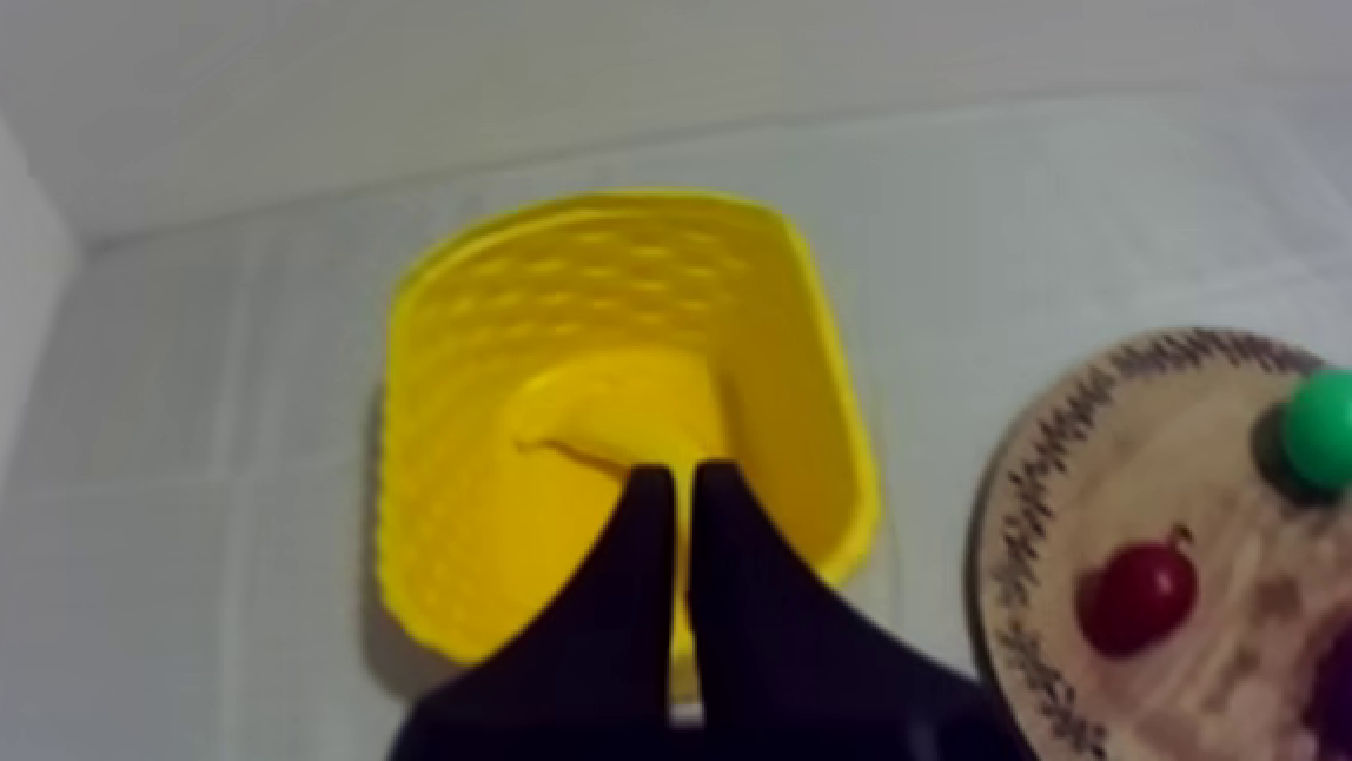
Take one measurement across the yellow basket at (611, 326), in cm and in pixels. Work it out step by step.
Real span ≈ 19.7 cm
Edges: (383, 461), (841, 360)
Apparent span = √((841 - 383)² + (461 - 360)²) = 469 px
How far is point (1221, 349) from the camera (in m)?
0.473
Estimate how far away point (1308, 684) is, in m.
0.351
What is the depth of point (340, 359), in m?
0.539
